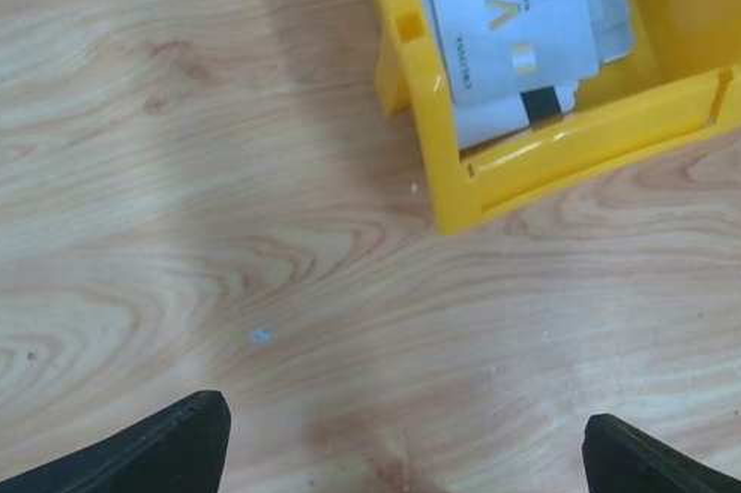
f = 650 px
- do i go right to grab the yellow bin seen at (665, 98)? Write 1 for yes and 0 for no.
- 1
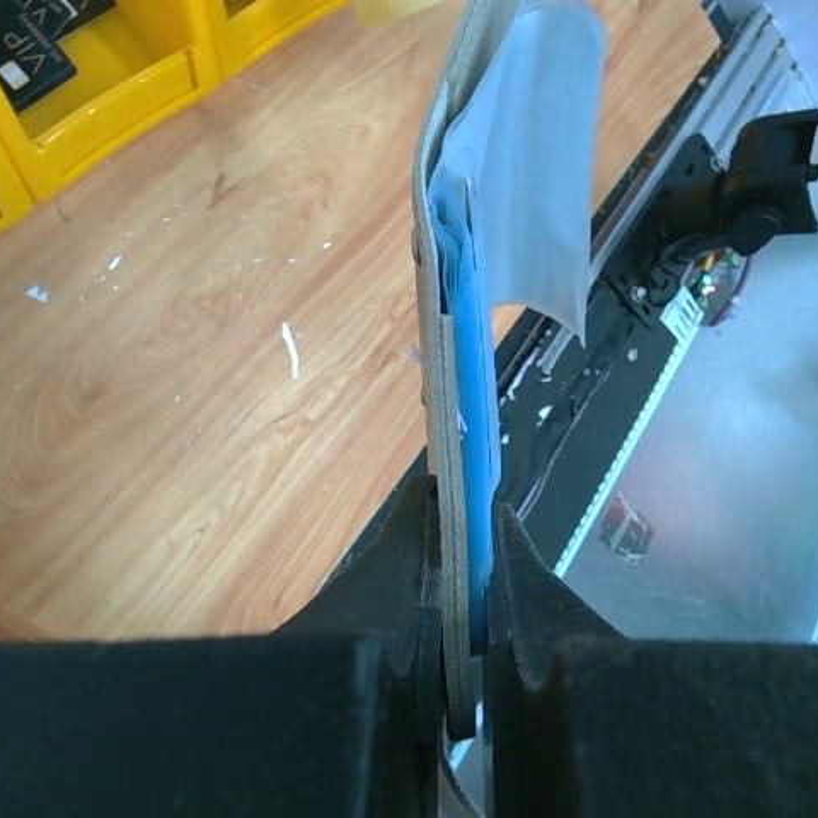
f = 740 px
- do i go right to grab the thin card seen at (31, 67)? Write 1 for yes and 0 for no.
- 0
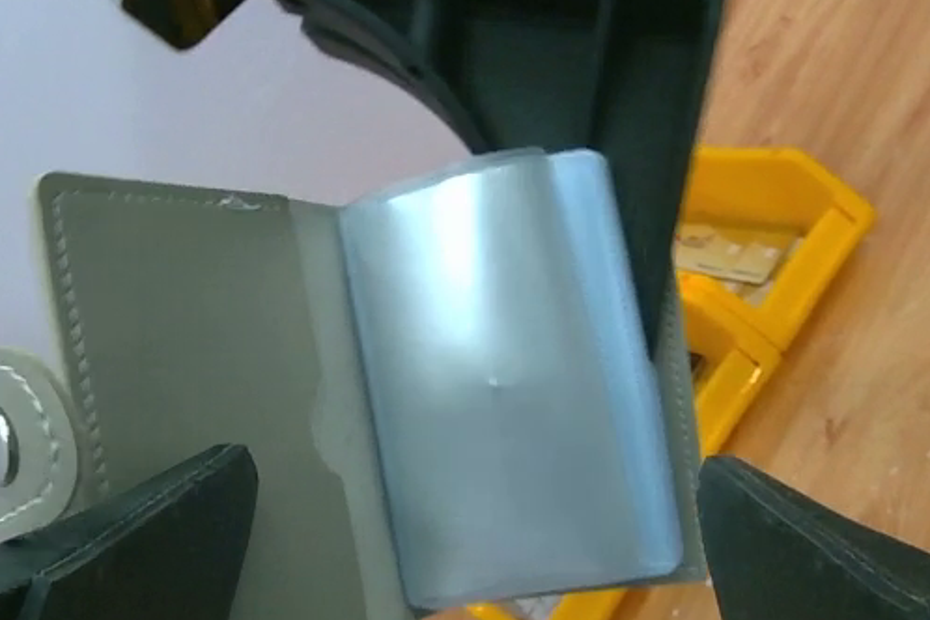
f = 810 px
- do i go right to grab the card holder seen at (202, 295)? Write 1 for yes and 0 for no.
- 0
